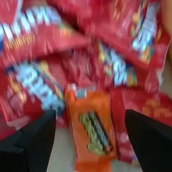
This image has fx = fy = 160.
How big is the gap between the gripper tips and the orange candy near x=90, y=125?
8 mm

